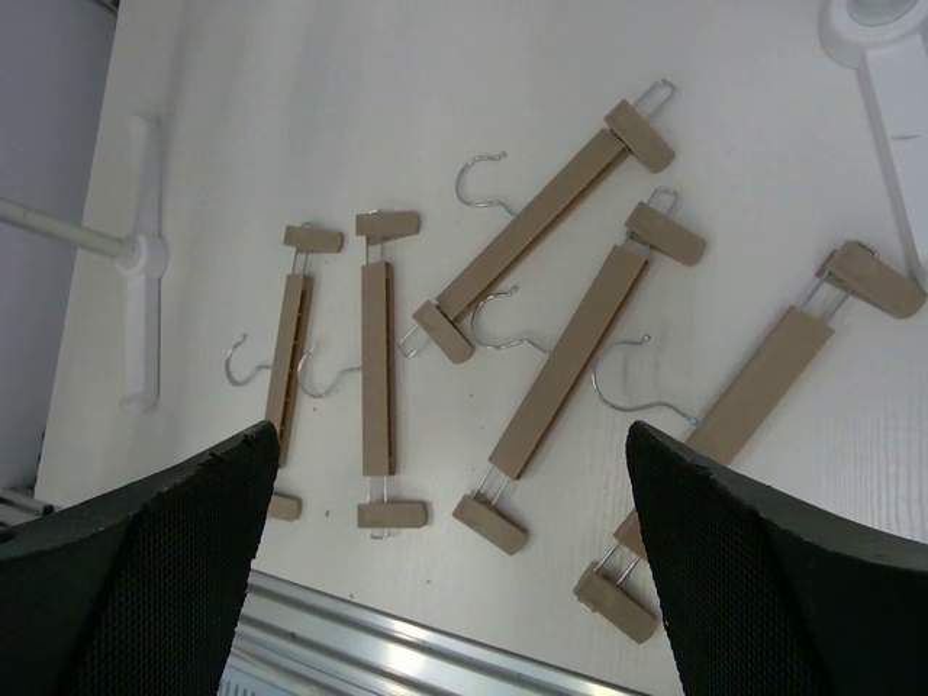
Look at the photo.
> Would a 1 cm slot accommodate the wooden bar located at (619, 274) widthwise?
no
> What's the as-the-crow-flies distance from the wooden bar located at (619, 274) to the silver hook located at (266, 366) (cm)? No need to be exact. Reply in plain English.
Roughly 36 cm in a straight line.
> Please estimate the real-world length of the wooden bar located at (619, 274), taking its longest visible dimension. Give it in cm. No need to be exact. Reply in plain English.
It's about 19 cm long.
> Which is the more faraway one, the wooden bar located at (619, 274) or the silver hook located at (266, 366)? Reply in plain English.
The silver hook.
